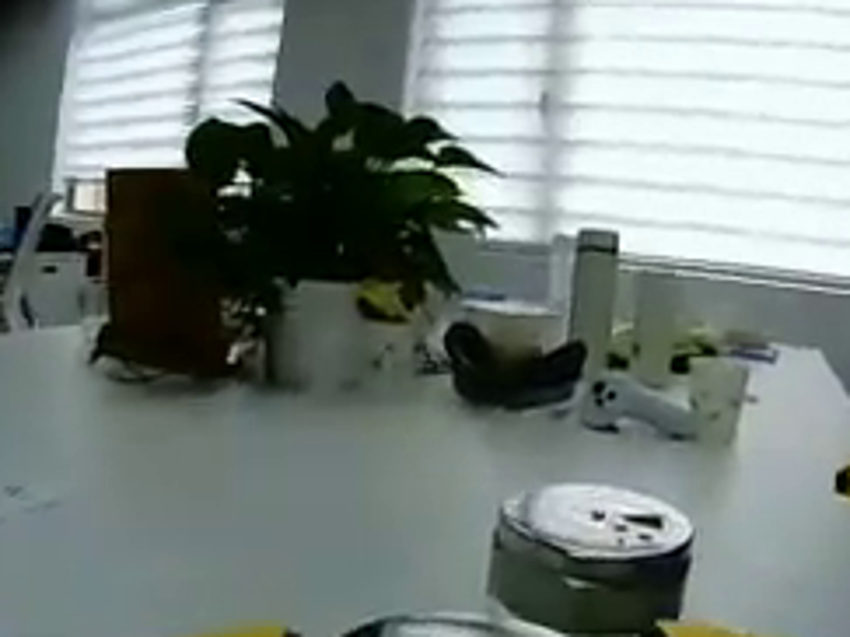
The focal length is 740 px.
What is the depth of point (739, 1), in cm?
214.9
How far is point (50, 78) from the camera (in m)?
3.67
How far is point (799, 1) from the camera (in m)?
2.07
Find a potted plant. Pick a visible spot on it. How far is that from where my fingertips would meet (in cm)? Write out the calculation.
Where the fingertips would meet: at (463, 594), depth ≈ 12.4 cm
Potted plant: at (334, 204), depth ≈ 84.2 cm
Ahead = object depth − fingertip depth = 84.2 − 12.4 = 71.8 cm
Right of the fingertips ≈ -16.5 cm
Down from the fingertips ≈ -17.3 cm
Straight-line distance = √(ahead² + right² + down²) = √(71.8² + (-16.5)² + (-17.3)²) = 75.7 cm
